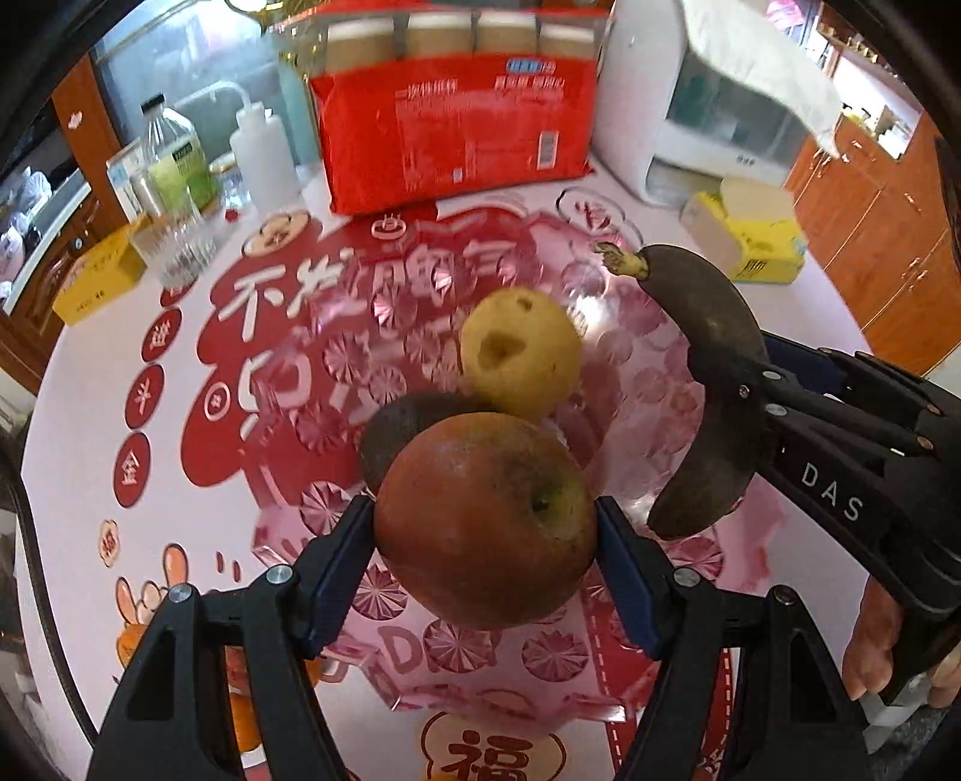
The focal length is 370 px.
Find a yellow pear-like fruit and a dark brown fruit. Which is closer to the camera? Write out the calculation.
Yellow pear-like fruit: at (520, 352), depth ≈ 18.3 cm
Dark brown fruit: at (397, 427), depth ≈ 15.6 cm
Depths: 15.6 < 18.3
Closer to the camera: dark brown fruit
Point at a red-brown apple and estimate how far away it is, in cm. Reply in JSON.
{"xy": [487, 517], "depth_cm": 8.4}
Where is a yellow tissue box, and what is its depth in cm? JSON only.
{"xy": [751, 241], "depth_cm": 26.5}
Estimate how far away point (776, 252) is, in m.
0.27
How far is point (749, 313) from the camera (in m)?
0.12
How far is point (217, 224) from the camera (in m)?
0.32
